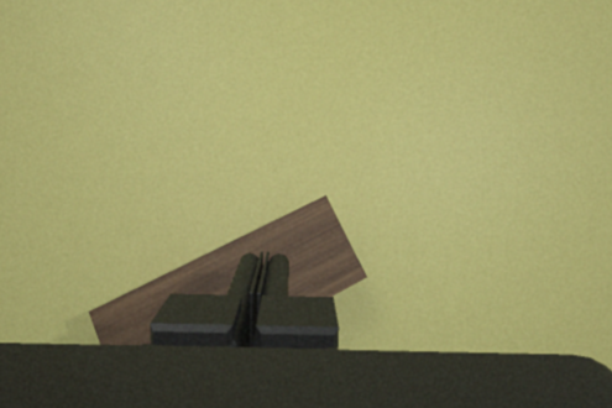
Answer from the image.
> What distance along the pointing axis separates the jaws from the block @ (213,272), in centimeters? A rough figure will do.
2 cm ahead.
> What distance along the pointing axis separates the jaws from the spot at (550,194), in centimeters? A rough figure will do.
7 cm ahead.
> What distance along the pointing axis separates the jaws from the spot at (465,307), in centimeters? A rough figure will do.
5 cm ahead.
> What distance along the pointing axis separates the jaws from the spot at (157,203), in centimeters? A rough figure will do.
5 cm ahead.
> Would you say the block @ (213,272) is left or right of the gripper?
The answer is left.
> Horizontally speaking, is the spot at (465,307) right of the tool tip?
yes
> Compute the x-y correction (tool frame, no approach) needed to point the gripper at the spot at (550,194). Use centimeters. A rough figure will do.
Jog 14 cm right and 1 cm up.
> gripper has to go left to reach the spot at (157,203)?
yes
